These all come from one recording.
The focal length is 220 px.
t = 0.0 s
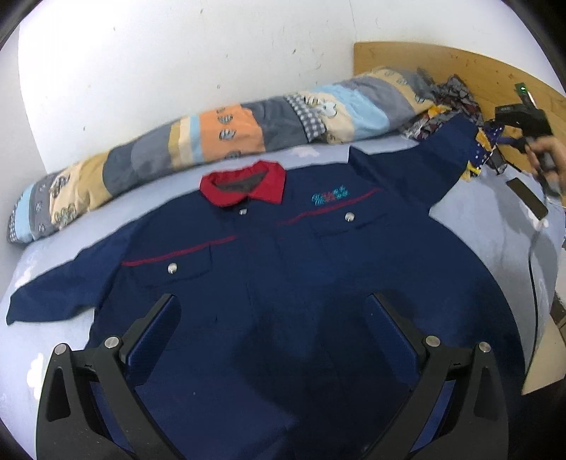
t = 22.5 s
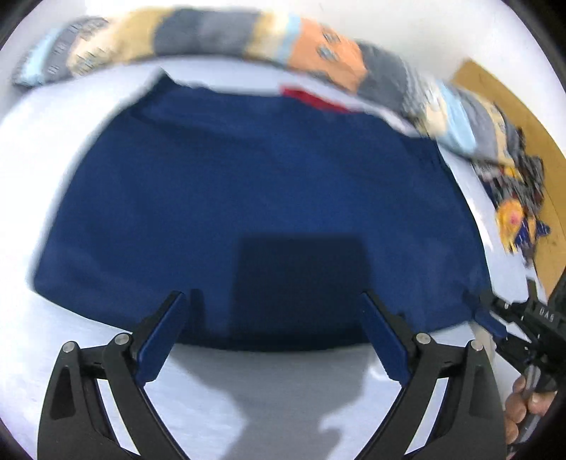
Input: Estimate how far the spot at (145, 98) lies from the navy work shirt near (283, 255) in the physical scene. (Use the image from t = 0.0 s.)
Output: 0.994 m.
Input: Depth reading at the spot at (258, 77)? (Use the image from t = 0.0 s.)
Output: 0.879 m.
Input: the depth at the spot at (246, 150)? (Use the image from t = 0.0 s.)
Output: 0.551 m.
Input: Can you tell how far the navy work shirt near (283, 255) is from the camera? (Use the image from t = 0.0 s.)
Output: 0.272 m.
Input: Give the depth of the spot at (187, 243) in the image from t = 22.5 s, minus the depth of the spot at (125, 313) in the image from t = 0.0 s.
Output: -0.075 m.
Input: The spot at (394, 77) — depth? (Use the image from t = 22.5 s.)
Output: 0.348 m.
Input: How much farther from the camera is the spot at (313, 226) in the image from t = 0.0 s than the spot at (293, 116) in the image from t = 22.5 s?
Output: 0.050 m.
